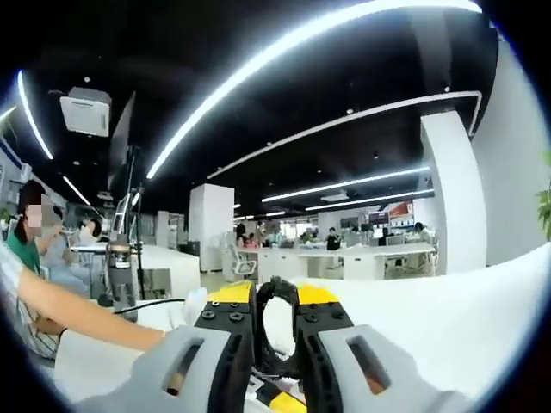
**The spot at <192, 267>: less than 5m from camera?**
Yes

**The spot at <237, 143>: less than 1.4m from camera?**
No

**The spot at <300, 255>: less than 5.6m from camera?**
Yes

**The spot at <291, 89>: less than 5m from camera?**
Yes

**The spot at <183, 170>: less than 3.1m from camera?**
No

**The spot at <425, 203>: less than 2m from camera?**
No

